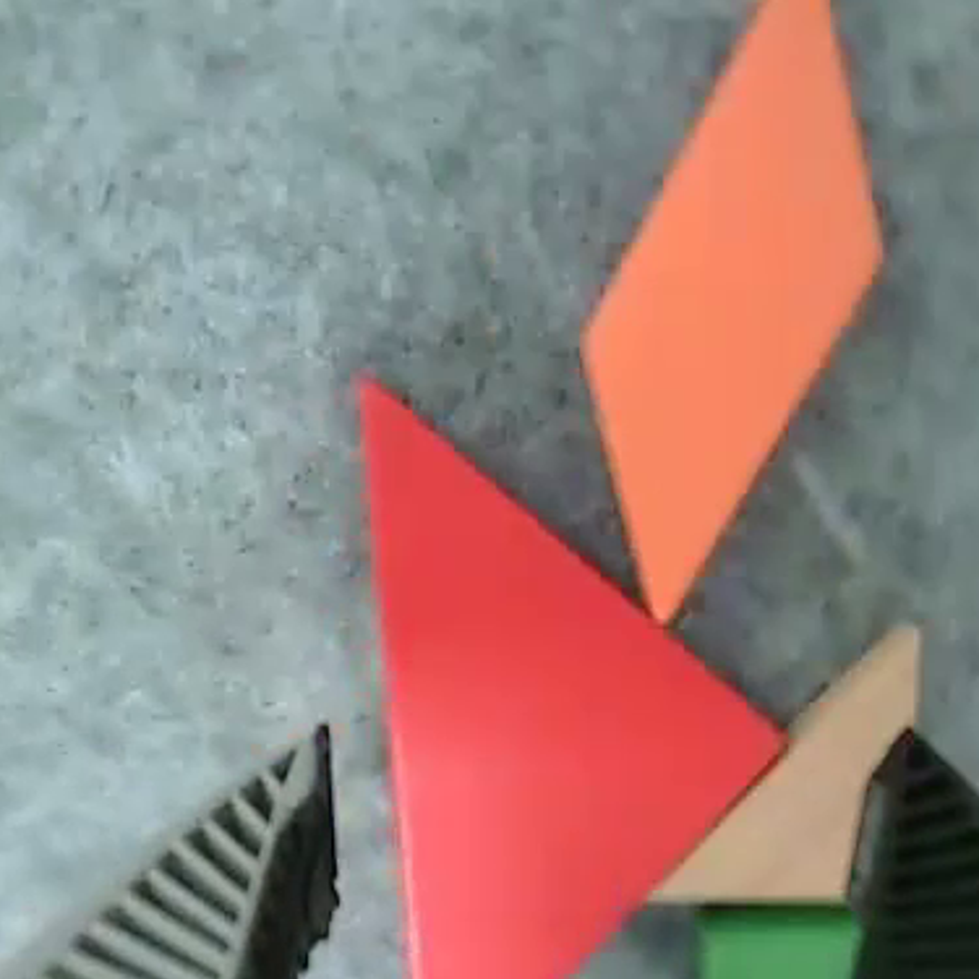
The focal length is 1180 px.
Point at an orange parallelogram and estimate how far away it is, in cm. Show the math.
Location: (740, 291)
Opposite edges: (630, 246), (831, 352)
Size in the image = sqrt((831 - 630)**2 + (352 - 246)**2) = 227 px
Physical size ~ 2.6 cm
Distance from the camera = focal length * physical size / size in the image = 1180 * 2.6 / 227 = 13.5 cm
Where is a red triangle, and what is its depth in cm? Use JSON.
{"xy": [520, 805], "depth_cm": 14.6}
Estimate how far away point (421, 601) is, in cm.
14.1
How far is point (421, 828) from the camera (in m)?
0.147
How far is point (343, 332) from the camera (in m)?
0.143
